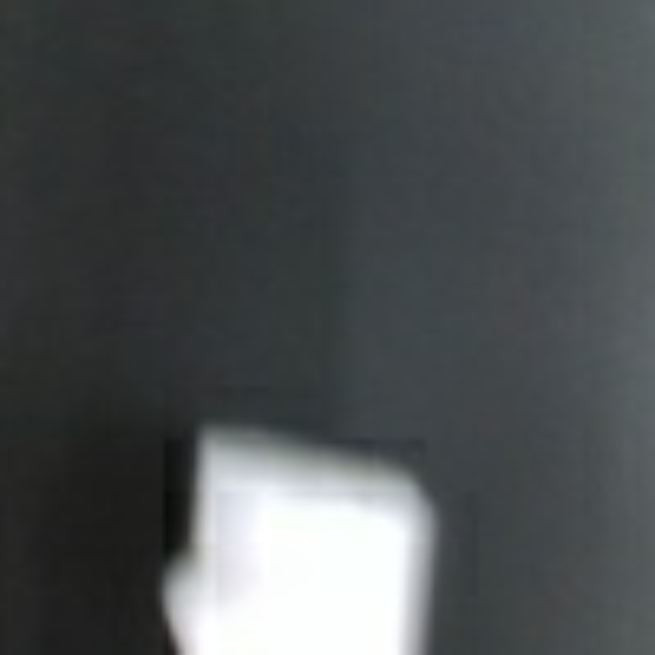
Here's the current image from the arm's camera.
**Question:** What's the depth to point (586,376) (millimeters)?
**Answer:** Roughly 114 millimeters

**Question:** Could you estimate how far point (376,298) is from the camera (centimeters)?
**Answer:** Roughly 11 centimeters

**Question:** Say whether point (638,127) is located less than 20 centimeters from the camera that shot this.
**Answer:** Yes

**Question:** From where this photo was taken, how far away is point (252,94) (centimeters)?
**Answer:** Roughly 11 centimeters

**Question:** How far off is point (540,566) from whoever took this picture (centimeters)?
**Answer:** Roughly 11 centimeters

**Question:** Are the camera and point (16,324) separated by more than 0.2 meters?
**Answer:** No

